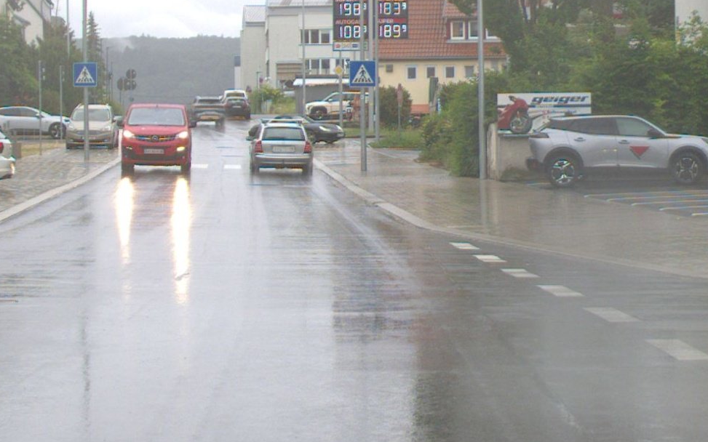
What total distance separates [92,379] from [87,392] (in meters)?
0.47

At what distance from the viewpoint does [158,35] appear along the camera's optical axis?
79.8 m

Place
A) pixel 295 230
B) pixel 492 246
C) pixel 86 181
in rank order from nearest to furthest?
pixel 492 246, pixel 295 230, pixel 86 181

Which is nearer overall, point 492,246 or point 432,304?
point 492,246

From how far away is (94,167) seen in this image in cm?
7982

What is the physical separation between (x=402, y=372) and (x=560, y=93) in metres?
14.6

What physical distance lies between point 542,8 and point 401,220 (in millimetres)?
7372

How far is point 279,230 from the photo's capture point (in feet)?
223

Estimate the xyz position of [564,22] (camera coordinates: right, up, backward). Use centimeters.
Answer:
(607, 569, -7180)

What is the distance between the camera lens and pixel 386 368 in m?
70.2

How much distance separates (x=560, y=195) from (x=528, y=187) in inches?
31.3

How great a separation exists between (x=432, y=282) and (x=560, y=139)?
18.1 meters

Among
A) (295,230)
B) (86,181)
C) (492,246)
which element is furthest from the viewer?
(86,181)

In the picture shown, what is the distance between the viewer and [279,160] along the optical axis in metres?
67.8

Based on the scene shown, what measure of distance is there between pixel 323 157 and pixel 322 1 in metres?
4.84

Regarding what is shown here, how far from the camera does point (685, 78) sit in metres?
58.0

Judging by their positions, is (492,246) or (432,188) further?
(432,188)

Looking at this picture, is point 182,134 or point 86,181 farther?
point 86,181

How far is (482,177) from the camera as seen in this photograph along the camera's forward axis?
60814 millimetres

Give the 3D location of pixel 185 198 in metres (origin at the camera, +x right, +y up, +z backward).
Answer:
(-4.63, 0.60, -68.51)

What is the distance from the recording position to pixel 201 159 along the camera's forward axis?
225 feet

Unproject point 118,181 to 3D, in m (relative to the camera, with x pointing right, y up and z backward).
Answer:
(-7.55, 1.27, -79.92)

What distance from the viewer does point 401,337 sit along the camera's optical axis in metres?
70.2
